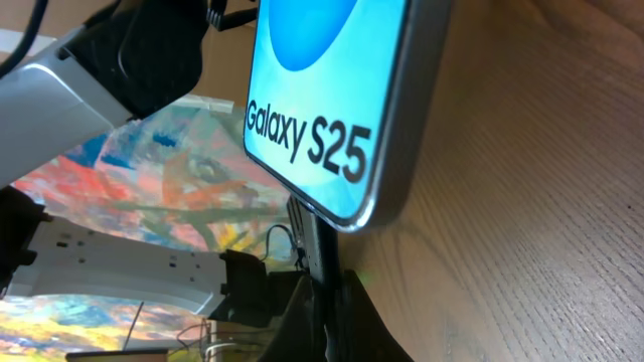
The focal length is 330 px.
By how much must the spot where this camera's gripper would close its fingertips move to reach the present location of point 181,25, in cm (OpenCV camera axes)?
(-7.6, -12.0, 8.6)

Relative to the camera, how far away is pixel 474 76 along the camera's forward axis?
0.897 feet

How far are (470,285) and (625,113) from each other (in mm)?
153

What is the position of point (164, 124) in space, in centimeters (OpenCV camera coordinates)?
(-43.2, -15.4, 91.1)

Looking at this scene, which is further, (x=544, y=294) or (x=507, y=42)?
(x=507, y=42)

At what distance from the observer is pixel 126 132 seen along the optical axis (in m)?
0.904

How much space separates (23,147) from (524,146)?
0.331 m

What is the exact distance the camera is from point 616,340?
0.173 metres

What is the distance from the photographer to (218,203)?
117.3cm

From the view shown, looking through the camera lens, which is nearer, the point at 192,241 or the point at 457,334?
the point at 457,334

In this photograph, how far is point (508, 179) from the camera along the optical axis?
9.31 inches

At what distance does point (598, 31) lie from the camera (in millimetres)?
192

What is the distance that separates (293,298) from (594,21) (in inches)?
9.48

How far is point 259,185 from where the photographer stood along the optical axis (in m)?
1.153

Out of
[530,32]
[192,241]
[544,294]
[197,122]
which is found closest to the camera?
[544,294]

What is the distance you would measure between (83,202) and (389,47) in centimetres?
128.7

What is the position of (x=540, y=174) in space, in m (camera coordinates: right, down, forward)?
(0.148, -0.003, 0.216)

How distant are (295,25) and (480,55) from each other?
24.5 cm

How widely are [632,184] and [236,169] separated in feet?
3.317

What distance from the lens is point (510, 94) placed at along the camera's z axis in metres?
0.241

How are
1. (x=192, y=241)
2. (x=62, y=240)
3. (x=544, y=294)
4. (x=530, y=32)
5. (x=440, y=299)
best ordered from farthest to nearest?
(x=192, y=241), (x=62, y=240), (x=440, y=299), (x=530, y=32), (x=544, y=294)

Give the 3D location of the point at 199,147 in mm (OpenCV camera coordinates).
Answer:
(-361, -97, 990)

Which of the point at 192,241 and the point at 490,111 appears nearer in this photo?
the point at 490,111

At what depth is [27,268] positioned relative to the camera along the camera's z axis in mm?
280

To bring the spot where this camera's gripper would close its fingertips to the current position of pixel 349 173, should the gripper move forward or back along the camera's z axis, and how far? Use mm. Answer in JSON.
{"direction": "back", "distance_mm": 35}

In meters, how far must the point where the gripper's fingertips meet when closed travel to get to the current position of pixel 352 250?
0.348

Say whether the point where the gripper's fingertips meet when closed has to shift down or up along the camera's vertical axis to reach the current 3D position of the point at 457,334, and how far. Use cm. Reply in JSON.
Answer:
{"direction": "down", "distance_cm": 9.2}
